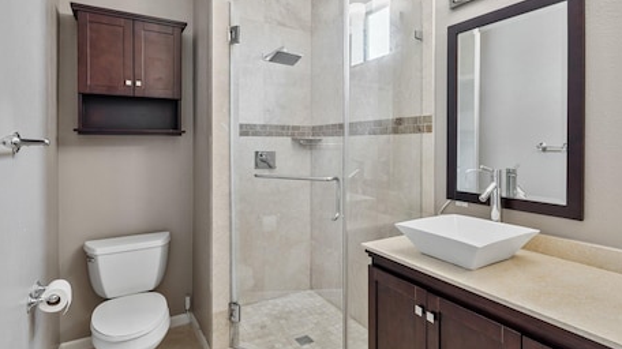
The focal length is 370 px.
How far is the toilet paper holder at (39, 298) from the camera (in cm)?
143.8
